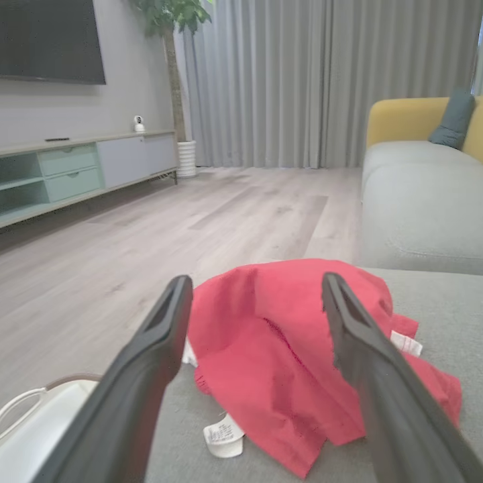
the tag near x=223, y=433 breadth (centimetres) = 2.9
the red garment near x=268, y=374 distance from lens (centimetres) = 26.0
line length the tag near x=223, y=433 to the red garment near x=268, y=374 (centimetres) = 6.2
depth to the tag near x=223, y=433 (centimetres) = 26.4
